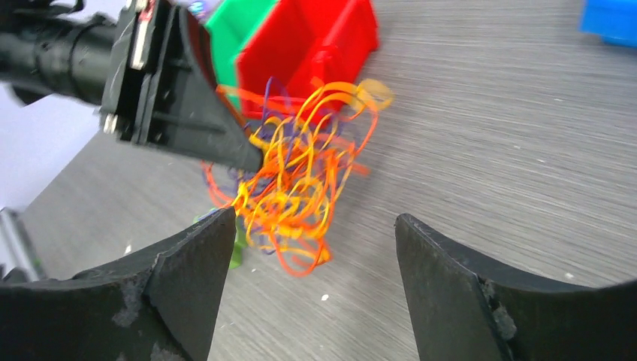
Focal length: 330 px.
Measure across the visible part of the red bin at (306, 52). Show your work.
Physical size ≈ 15.2 cm
Opposite edges: (240, 54), (368, 54)
Apparent size = 368 - 240 = 128 px
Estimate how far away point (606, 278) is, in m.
0.203
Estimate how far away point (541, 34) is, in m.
0.319
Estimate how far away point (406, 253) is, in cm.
13.2
